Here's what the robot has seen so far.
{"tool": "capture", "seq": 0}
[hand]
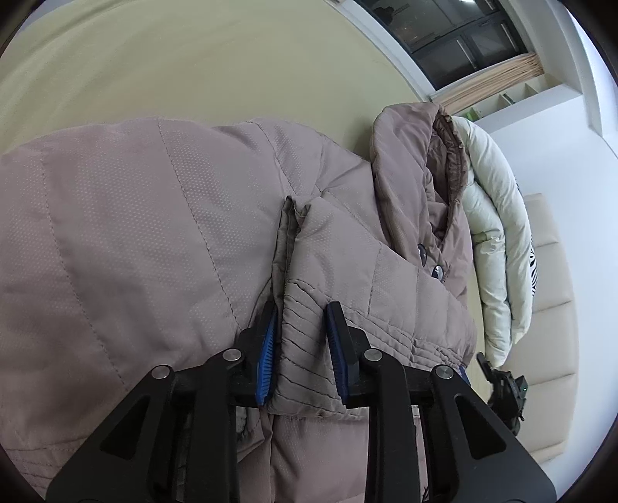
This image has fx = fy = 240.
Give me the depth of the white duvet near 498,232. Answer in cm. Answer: Estimated at 57.2cm.
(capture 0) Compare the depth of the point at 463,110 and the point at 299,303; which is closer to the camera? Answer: the point at 299,303
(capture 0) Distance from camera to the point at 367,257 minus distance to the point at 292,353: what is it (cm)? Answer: That's about 5.0cm.
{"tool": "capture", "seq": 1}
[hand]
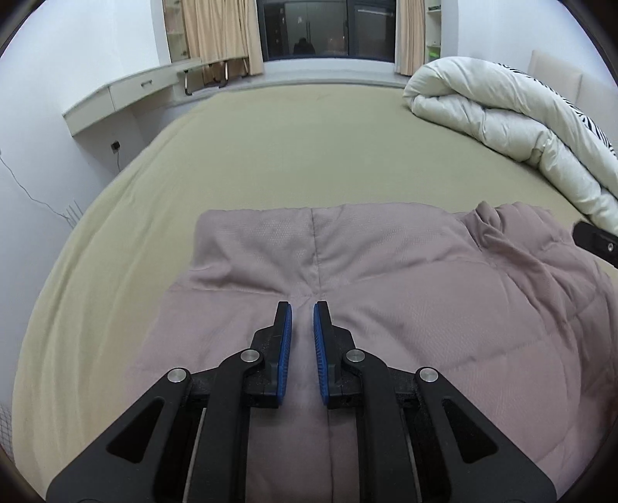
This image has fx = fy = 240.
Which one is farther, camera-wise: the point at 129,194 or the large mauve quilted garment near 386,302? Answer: I'd go with the point at 129,194.
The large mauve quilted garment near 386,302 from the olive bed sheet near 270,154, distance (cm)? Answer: About 31.3cm, straight-line.
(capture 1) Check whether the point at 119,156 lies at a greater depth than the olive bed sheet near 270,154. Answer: Yes.
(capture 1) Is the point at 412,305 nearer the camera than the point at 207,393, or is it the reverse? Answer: The point at 207,393, by the look of it.
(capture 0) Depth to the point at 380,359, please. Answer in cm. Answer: It's 7.5cm away.
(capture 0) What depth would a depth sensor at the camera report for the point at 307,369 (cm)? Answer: The point at 307,369 sits about 10.4cm away.
